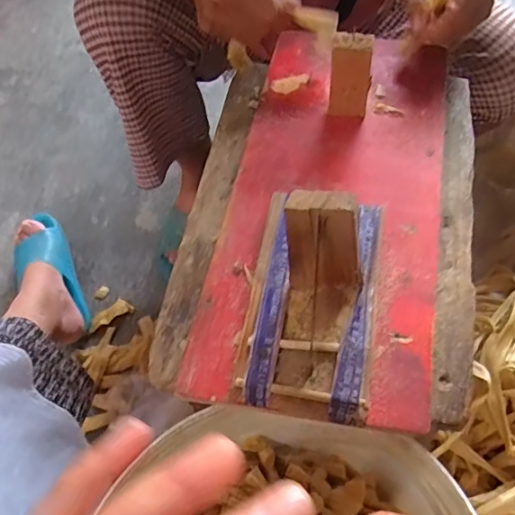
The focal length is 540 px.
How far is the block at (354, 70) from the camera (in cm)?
46.2
